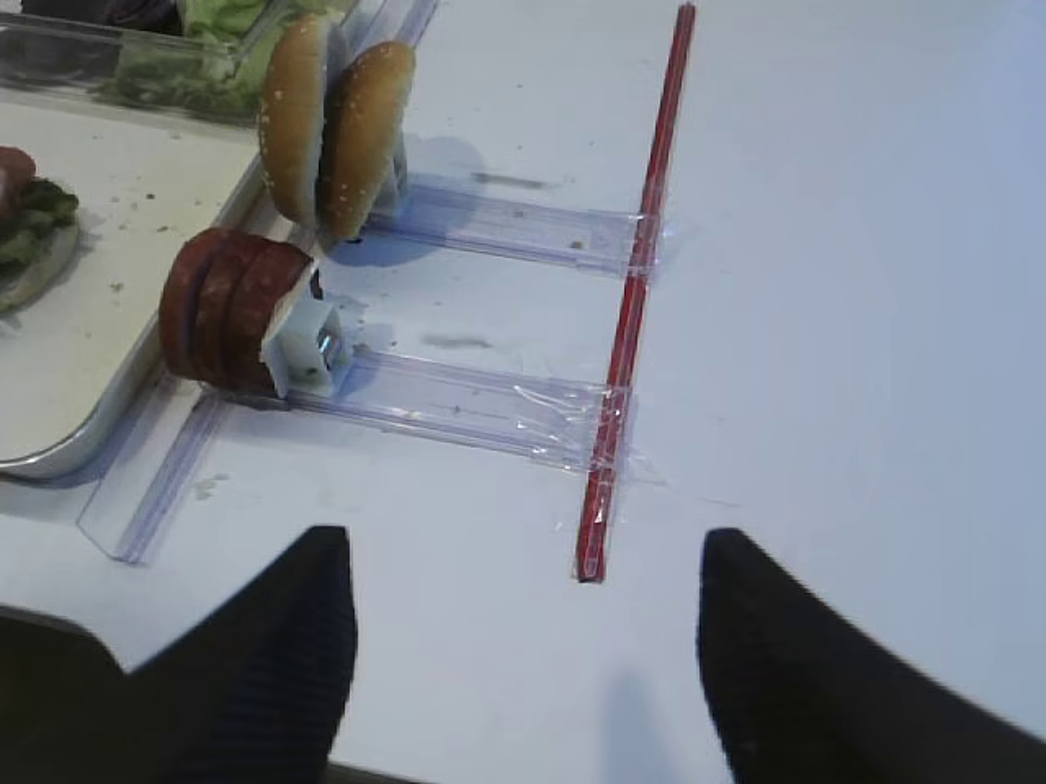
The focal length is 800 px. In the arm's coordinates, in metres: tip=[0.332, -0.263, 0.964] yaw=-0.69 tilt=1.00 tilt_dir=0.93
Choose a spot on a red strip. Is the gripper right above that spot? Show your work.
Red strip: at (590, 567)
Spot straight below the gripper: (555, 775)
Error right in the picture ≈ 0.014 m
Error up in the picture ≈ 0.068 m
Picture right, in the arm's axes = (cos(yaw), sin(yaw)) = (cos(-0.69), sin(-0.69)) = (0.771, -0.637)
Picture up, in the arm's axes = (-sin(yaw), cos(yaw)) = (0.637, 0.771)
Move = error right × picture right + error up × picture up = 0.014 × (0.771, -0.637) + 0.068 × (0.637, 0.771) = (0.054, 0.044) m
Goal = tip + move = (0.332, -0.263) + (0.054, 0.044) = (0.386, -0.219) m
Distance to move = √(0.054² + 0.044²) = 0.070 m
Lined up (within 0.02 m)? 0.070 ≥ 0.02, so no
